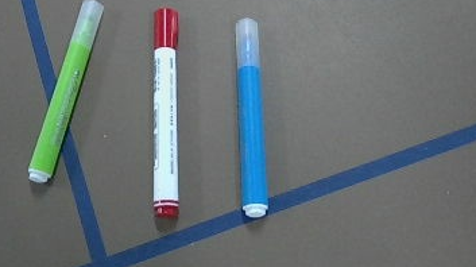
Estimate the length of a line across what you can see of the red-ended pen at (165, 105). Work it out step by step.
Real size ≈ 14.5 cm
Edge pixels: (165, 8), (165, 219)
Size in the image = 219 − 8 = 211 px
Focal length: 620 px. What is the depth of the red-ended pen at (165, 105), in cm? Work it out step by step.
Depth = focal length × real size ÷ size in the image = 620 × 14.5 ÷ 211 = 42.6 cm
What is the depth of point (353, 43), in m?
0.42
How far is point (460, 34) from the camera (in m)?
0.41
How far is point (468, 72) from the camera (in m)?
0.40
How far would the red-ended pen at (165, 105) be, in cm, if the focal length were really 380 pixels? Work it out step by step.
Depth = focal length × real size ÷ size in the image = 380 × 14.5 ÷ 211 = 26.1 cm
